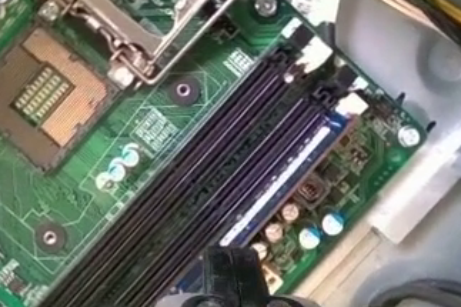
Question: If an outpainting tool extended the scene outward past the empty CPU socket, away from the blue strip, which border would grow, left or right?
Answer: left

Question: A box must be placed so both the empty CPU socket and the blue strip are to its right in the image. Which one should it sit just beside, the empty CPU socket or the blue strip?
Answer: the empty CPU socket

